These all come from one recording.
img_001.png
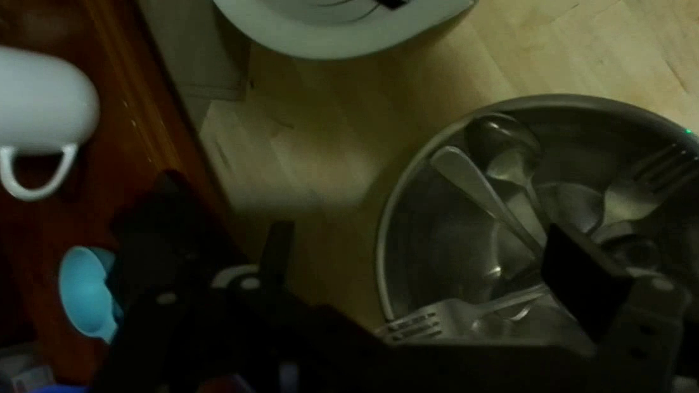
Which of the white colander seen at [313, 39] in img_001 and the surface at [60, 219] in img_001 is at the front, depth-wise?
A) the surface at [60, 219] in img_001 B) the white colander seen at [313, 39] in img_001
B
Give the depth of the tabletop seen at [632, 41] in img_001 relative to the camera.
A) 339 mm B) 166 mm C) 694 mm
A
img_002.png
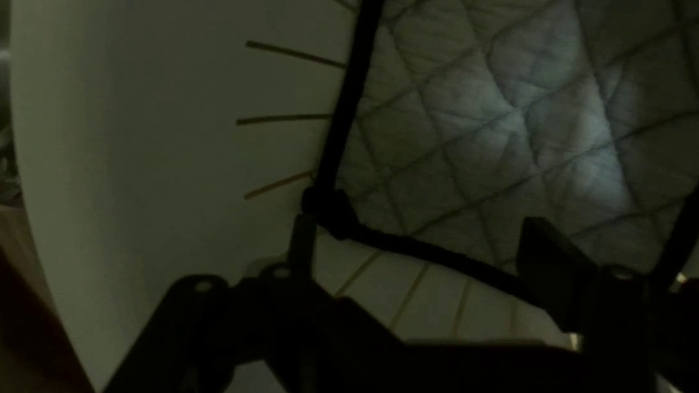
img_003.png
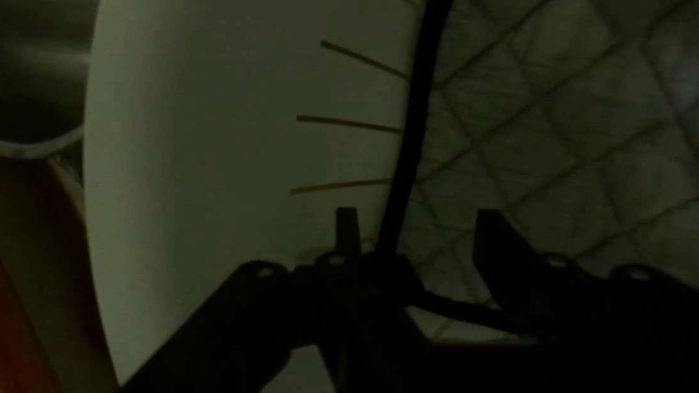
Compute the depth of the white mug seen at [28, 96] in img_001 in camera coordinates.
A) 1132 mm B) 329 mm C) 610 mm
B
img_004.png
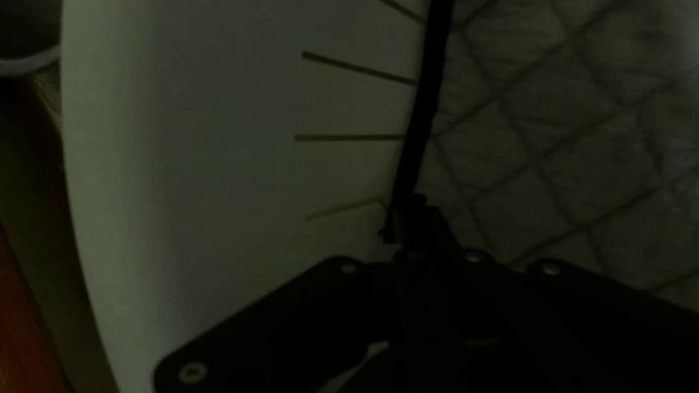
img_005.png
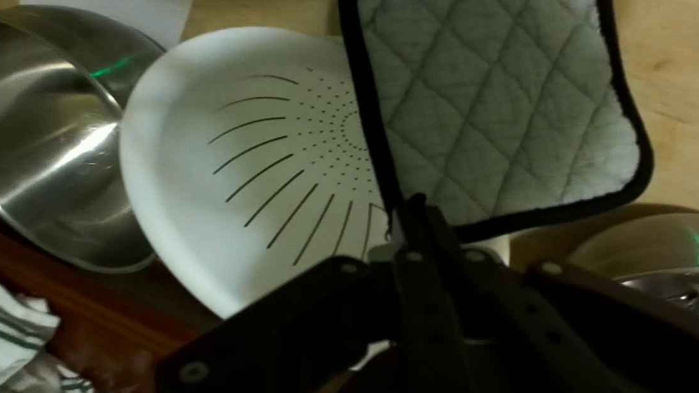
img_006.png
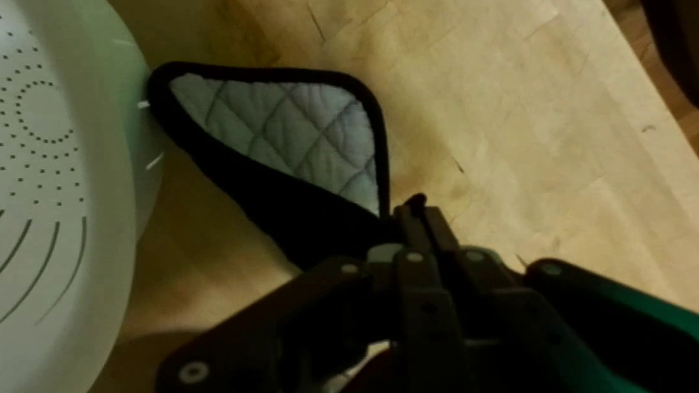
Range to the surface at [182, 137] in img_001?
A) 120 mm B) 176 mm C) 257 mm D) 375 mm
D
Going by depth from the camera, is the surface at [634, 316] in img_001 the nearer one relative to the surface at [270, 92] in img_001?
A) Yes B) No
A
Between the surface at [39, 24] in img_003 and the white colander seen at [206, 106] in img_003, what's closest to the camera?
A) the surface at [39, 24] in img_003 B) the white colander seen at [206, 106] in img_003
B
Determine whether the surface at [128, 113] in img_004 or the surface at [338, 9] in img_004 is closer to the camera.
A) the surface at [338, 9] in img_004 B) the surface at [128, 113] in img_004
B
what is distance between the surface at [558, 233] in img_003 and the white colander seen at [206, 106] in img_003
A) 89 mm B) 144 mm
B
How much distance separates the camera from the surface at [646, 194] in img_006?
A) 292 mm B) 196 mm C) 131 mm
A
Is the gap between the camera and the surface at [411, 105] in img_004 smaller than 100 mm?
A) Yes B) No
B
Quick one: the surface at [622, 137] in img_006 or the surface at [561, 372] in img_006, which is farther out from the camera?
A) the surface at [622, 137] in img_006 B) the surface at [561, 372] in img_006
A
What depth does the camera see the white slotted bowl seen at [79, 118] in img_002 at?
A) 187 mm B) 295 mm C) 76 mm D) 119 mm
D
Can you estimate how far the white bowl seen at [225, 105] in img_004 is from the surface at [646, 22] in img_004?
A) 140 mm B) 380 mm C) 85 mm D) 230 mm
A
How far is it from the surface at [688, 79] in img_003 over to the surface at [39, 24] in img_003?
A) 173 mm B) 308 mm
B
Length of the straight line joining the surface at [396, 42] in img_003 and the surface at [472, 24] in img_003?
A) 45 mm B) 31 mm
B
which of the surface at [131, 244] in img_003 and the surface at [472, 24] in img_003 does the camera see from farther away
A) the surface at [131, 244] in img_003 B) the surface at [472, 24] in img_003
B
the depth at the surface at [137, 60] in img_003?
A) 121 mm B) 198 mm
A
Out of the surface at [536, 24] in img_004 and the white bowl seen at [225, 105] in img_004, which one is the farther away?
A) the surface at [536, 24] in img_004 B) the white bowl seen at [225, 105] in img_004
A
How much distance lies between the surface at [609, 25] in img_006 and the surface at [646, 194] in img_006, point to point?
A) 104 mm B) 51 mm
A
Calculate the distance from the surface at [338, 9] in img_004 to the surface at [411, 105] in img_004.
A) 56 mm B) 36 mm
A
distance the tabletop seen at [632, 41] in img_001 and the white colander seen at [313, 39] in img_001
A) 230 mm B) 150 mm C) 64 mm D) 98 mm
A
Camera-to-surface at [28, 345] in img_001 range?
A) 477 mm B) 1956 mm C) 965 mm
A
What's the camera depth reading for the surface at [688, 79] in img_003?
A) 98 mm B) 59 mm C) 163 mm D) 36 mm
C
